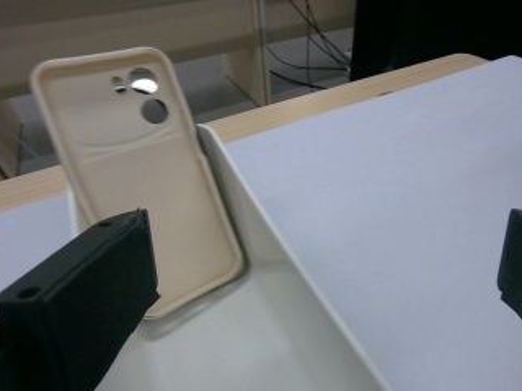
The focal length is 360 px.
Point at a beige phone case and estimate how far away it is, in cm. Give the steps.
Location: (141, 180)
Endpoints: (94, 56), (184, 304)
Apparent size = √((184 − 94)² + (304 − 56)²) = 264 px
Real size ≈ 17.5 cm
Depth = focal length × real size / apparent size = 360 × 17.5 / 264 = 23.9 cm
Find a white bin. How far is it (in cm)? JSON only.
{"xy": [279, 245], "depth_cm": 17.5}
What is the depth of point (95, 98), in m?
0.23
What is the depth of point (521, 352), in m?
0.22
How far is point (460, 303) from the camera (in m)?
0.25
